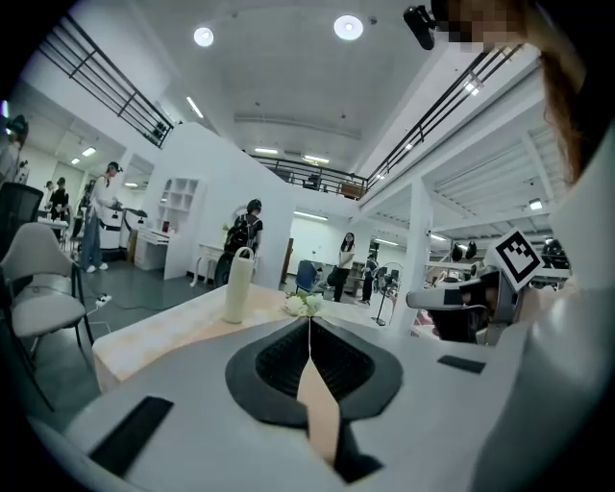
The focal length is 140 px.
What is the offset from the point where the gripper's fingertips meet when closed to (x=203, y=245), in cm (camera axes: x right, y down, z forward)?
(-166.8, -5.4, 189.6)

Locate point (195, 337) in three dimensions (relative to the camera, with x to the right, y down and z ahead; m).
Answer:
(-0.245, 0.201, 0.236)

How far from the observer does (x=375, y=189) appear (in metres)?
3.036

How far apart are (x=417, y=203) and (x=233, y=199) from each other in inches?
119.75

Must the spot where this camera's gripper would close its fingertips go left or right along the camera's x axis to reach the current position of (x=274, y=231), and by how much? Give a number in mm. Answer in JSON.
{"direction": "left", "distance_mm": 615}

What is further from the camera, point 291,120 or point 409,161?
point 291,120

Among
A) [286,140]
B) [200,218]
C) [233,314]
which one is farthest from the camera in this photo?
[286,140]

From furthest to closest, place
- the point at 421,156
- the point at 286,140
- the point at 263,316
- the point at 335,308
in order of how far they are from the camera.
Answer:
1. the point at 286,140
2. the point at 421,156
3. the point at 335,308
4. the point at 263,316

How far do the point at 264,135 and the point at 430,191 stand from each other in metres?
7.187

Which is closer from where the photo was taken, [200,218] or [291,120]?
[200,218]

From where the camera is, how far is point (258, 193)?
2.529 metres

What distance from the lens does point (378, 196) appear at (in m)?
3.018

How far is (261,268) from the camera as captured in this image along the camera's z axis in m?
2.474

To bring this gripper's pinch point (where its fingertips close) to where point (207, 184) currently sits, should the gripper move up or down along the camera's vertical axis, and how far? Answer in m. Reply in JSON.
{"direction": "up", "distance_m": 1.268}

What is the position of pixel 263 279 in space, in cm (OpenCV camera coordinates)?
(-78.8, 59.7, 247.4)

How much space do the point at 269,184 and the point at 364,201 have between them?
2.515m

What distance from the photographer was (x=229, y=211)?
2454 mm

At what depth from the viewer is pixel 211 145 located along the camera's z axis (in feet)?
8.121

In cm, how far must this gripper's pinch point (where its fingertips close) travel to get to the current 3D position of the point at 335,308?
62.9

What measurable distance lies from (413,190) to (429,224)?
22.50 inches

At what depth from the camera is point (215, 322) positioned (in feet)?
1.063

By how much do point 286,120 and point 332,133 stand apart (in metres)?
1.910

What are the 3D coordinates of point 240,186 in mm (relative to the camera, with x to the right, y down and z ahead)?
(-1279, -1113, 2497)

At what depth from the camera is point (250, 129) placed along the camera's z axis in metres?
5.412

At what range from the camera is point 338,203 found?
165.75 inches

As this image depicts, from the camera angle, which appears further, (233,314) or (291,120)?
(291,120)

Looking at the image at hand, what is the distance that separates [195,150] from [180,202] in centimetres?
130.7
